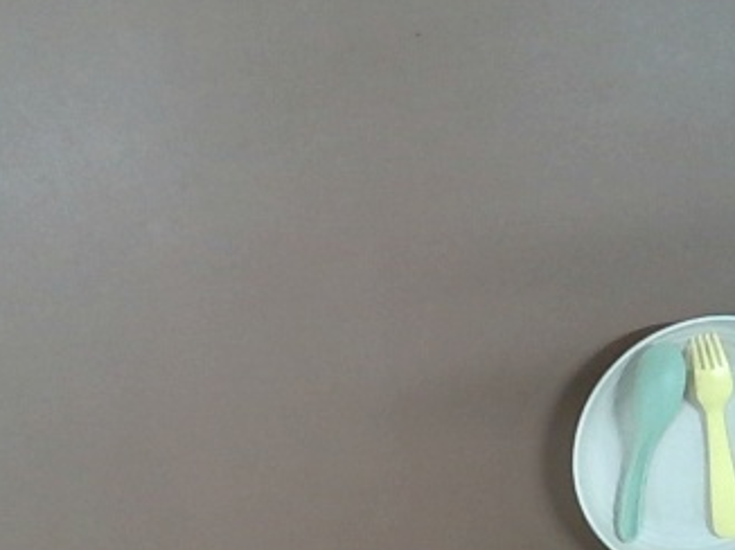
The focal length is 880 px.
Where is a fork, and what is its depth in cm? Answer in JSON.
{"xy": [713, 382], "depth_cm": 62.3}
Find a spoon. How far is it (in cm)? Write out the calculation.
Position in the image: (657, 393)
Edge pixels: (639, 530), (662, 342)
Size in pixels = sqrt((662 - 639)**2 + (530 - 342)**2) = 189 px
Actual size ~ 14.3 cm
Depth = focal length * actual size / size in pixels = 880 * 14.3 / 189 = 66.6 cm
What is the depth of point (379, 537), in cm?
66.3
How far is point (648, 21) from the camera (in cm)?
58.6
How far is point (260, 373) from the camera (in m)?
0.63
